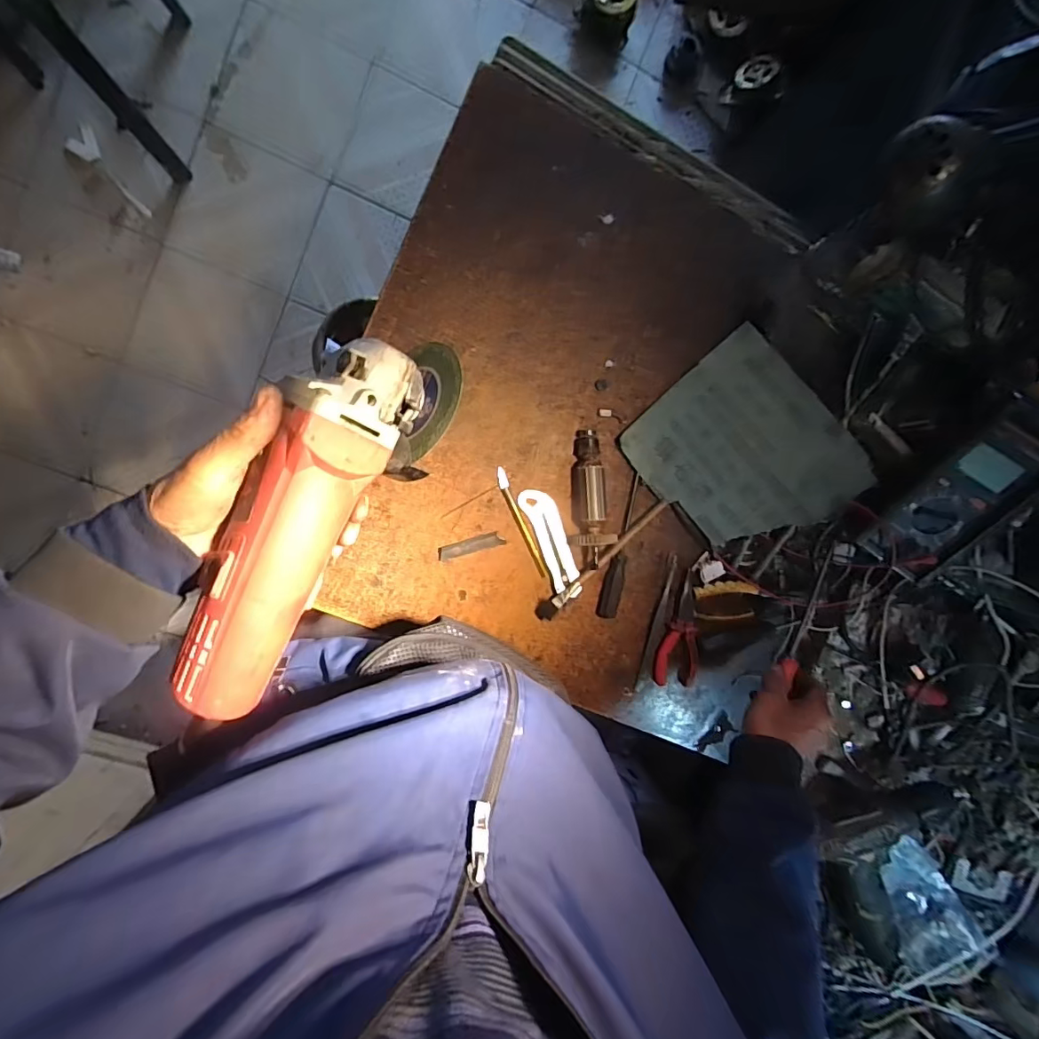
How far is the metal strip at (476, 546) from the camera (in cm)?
55.9
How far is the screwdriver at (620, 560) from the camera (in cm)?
58.1
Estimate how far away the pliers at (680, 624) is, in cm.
60.6
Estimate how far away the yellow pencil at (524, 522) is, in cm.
56.3
